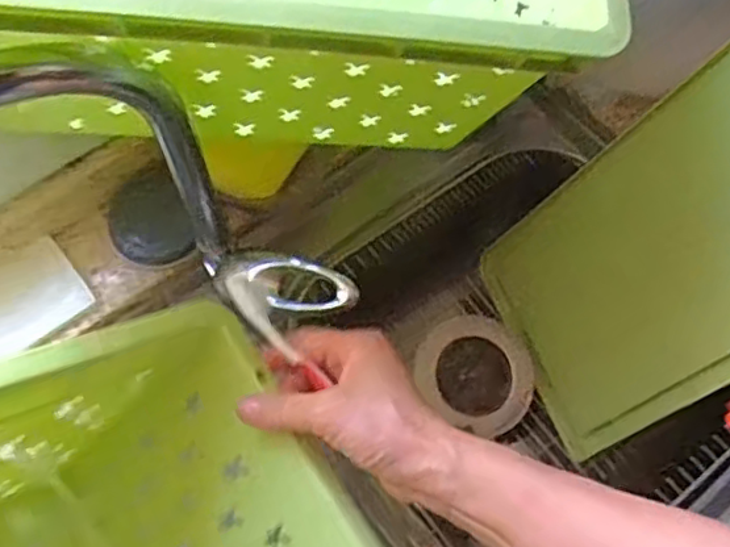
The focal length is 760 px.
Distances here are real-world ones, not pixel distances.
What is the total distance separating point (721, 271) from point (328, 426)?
38.5cm

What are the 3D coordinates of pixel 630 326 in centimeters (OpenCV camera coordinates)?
(24.0, 4.8, 68.1)

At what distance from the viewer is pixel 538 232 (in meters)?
0.73

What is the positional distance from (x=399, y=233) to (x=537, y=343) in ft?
0.58

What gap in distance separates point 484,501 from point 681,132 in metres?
0.40

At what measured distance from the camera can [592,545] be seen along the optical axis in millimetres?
356

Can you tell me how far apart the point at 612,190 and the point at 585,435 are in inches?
8.89

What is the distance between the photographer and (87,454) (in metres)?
0.52

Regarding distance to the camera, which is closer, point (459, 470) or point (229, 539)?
point (459, 470)

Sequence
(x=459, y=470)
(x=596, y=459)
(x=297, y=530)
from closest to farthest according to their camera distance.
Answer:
(x=459, y=470) → (x=297, y=530) → (x=596, y=459)

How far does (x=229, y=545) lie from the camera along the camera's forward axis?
49.6 centimetres

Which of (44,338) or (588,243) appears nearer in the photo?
(44,338)

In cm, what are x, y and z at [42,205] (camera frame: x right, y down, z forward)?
(-24.6, -5.2, 59.3)

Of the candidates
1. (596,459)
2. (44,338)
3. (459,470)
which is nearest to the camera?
(459,470)

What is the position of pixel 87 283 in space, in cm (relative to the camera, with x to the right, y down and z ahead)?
(-21.8, 0.8, 60.8)

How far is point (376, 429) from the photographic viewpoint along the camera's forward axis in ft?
1.35

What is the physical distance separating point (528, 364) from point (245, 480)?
32.0 cm

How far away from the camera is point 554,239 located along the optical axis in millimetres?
719

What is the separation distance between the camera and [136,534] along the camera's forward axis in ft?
1.73

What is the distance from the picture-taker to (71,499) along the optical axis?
0.52 meters

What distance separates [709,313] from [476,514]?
0.34 metres

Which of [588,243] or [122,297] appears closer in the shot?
[122,297]

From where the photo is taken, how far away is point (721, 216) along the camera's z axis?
617 mm
